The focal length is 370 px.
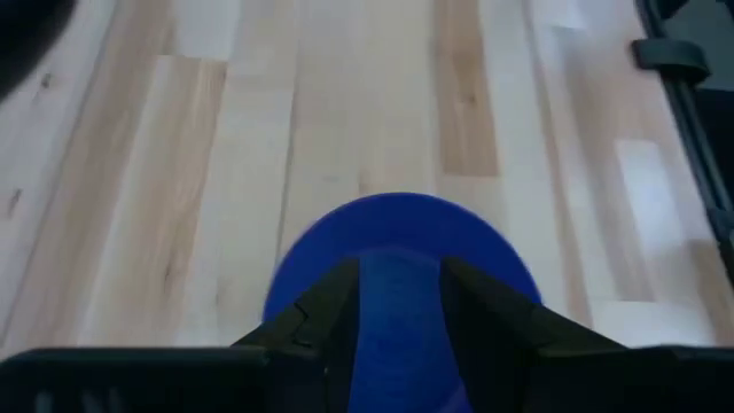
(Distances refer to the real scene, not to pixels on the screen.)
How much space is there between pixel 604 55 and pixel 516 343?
1.060 feet

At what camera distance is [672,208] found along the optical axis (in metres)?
0.26

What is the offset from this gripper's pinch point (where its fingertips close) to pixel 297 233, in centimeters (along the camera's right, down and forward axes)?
(-5.2, -0.6, 10.5)

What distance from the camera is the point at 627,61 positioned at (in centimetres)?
29.9

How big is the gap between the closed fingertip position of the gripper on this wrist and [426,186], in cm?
13.6

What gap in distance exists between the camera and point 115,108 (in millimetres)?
227

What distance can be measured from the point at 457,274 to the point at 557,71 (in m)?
0.26

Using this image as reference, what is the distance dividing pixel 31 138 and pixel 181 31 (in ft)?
0.37

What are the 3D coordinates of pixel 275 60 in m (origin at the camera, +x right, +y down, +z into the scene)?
(-0.065, -0.104, 0.255)

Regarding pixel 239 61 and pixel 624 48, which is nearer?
pixel 239 61

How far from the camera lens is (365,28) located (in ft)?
0.91

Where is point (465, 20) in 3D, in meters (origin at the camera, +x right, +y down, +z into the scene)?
(0.075, -0.151, 0.292)

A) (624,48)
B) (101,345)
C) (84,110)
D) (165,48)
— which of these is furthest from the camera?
(624,48)

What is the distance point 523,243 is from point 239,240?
6.77 inches

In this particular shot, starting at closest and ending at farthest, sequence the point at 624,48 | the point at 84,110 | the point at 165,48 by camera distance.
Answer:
the point at 84,110 → the point at 165,48 → the point at 624,48

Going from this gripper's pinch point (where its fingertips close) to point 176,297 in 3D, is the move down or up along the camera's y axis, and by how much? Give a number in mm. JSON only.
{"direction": "down", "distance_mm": 27}

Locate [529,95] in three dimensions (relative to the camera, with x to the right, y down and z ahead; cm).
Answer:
(11.9, -8.6, 27.6)

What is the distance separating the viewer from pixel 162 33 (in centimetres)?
25.0

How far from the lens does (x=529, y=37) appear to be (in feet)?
0.97

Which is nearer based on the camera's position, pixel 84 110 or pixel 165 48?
pixel 84 110

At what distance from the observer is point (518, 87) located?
0.907ft

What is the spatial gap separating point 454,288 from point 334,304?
3.4cm

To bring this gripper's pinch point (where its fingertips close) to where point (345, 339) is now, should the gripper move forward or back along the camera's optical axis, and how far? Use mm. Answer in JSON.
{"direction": "back", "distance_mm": 32}

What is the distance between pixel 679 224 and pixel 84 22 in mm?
425

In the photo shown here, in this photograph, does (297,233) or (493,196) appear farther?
(493,196)

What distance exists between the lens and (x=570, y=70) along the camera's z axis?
11.39 inches

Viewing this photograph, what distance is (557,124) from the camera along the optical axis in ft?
0.89
